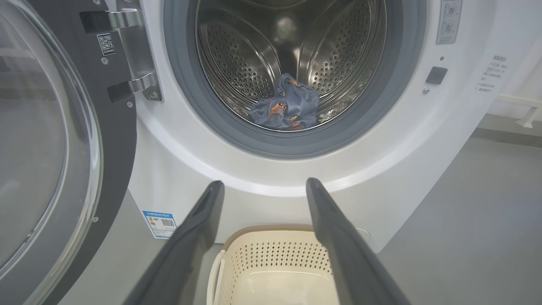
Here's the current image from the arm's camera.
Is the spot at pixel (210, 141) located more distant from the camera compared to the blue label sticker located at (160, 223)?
No
